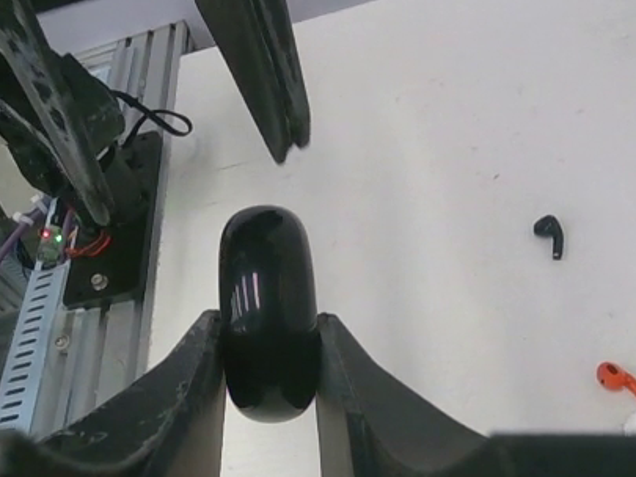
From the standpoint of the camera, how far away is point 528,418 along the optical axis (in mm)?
347

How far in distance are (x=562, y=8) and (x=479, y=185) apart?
227mm

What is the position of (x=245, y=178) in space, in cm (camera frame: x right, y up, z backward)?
(-6.3, 5.2, -53.0)

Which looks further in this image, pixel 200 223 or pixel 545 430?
pixel 200 223

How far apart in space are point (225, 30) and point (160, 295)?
0.345m

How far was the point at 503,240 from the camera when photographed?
16.77 inches

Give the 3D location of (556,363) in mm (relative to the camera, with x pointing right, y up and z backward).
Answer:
(139, -73, -363)

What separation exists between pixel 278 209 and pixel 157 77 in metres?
0.583

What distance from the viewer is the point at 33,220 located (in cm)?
56.6

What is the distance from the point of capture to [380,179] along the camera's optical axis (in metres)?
0.490

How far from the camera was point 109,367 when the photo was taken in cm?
44.1

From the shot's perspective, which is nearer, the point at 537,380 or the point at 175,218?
the point at 537,380

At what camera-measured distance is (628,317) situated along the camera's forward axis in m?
0.370

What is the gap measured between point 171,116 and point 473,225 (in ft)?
1.090

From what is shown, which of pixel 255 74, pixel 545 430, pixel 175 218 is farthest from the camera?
pixel 175 218

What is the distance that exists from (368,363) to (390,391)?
0.047ft

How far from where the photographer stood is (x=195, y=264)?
18.89 inches

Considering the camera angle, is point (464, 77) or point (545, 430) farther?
point (464, 77)

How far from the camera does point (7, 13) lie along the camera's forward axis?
115mm

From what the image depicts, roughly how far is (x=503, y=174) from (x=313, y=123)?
0.178m

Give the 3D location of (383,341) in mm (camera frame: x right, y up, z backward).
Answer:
(42, -67, -398)

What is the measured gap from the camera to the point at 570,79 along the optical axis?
510 mm

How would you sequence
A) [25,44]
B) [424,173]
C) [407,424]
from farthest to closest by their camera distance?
1. [424,173]
2. [25,44]
3. [407,424]
